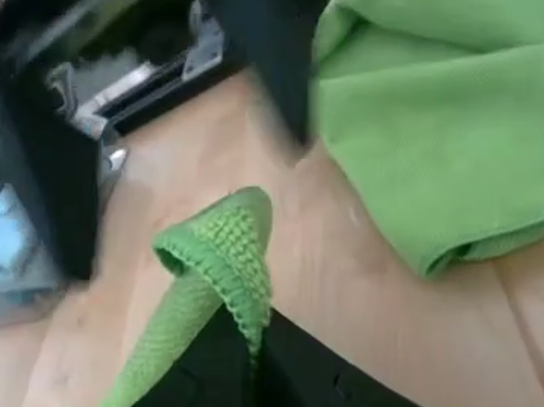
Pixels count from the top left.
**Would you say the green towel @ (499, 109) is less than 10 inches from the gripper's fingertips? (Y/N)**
Y

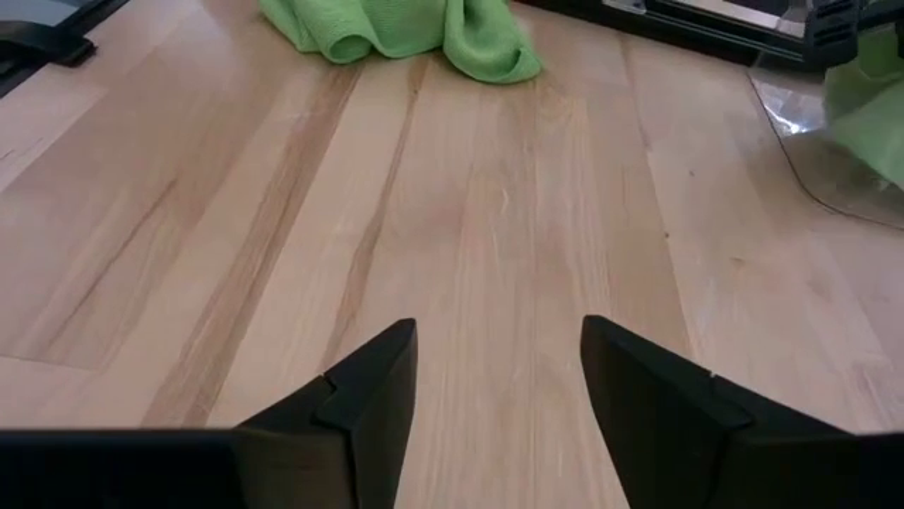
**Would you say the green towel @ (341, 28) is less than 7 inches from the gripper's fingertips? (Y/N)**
N

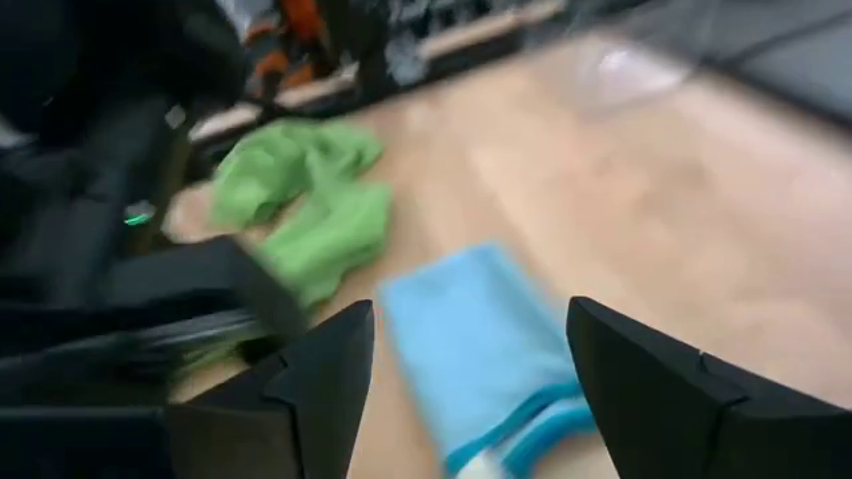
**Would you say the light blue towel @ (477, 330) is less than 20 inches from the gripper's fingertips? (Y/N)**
Y

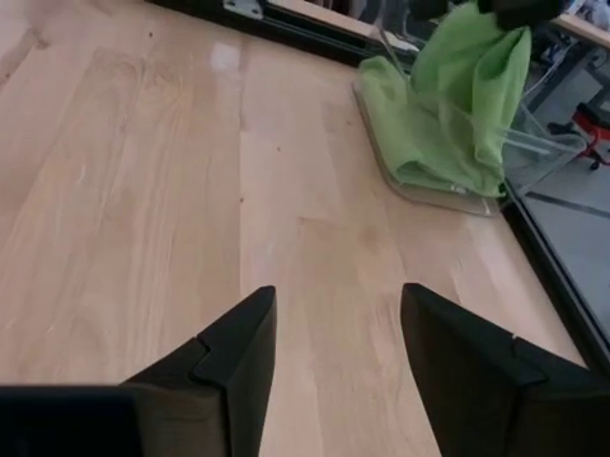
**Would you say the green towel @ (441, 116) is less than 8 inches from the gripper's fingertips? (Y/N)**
N

